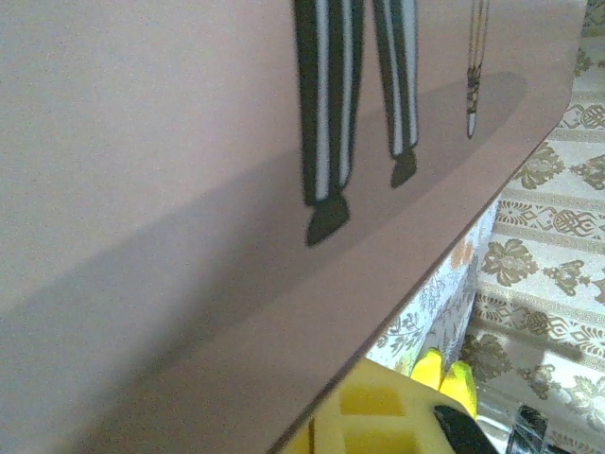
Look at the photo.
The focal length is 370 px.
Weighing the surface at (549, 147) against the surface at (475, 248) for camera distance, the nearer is the surface at (475, 248).
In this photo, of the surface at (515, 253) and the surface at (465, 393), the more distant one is the surface at (515, 253).
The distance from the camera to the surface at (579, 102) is 19 inches.
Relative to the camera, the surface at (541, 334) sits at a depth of 19 inches.
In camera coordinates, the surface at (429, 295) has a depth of 13 inches.
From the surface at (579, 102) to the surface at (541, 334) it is 12 inches.
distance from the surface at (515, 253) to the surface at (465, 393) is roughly 11 inches
